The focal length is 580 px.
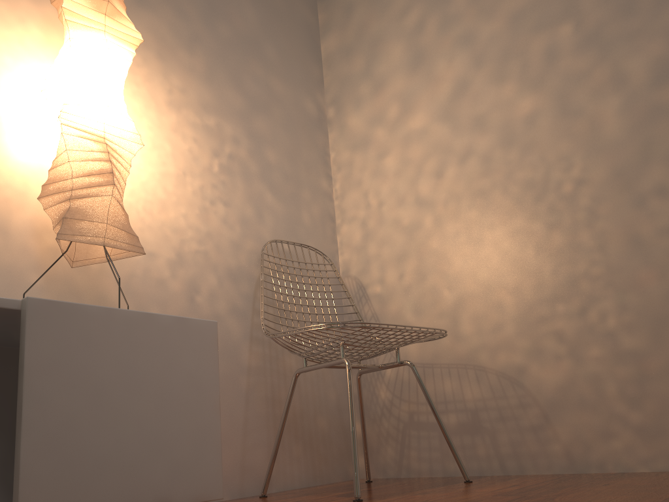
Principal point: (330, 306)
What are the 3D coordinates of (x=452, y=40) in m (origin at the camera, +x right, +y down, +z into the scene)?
(0.48, -1.03, 2.24)

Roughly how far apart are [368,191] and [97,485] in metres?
1.71

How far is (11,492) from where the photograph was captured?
1278 mm

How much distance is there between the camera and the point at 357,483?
1.48 m

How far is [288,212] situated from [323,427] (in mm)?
852

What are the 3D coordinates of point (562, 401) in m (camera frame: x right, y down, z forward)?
(0.73, 0.29, 1.80)

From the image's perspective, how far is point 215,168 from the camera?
6.71 ft

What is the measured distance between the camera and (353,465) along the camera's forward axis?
150 cm

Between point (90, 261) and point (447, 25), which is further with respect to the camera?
point (447, 25)

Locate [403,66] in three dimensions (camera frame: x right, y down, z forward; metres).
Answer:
(0.30, -1.00, 2.39)

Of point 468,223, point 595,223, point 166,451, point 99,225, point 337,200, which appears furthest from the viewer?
point 337,200

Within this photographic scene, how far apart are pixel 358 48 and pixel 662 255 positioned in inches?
62.1

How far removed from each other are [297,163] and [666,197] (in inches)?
53.6

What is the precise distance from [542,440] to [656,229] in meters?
0.72

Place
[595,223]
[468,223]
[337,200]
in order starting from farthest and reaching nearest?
[337,200] > [468,223] > [595,223]

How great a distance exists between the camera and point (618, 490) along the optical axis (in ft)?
4.15

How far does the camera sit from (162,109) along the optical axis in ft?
6.29

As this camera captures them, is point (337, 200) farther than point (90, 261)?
Yes

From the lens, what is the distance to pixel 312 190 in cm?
245

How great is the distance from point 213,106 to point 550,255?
1.29 meters

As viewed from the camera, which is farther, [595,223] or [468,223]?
[468,223]

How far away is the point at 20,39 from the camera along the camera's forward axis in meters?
1.59

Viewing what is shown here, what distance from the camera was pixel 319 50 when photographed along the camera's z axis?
2.71 m
